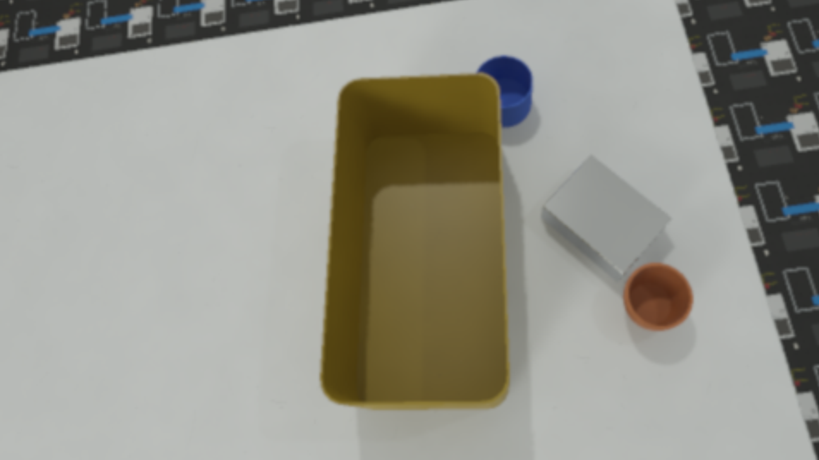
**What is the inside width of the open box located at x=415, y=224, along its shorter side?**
15.9 cm

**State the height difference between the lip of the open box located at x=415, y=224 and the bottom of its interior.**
14.2 cm

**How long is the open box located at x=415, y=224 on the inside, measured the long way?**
31.1 cm

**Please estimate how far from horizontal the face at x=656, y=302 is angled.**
0 degrees

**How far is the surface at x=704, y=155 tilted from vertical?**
90 degrees

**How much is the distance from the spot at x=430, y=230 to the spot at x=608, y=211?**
20.1 cm

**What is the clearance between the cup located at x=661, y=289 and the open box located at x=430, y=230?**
11.9 cm

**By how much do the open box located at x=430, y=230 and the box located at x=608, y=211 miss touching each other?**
4.2 cm

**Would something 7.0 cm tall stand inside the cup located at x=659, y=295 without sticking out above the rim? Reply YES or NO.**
NO

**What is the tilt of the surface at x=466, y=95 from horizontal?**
90 degrees

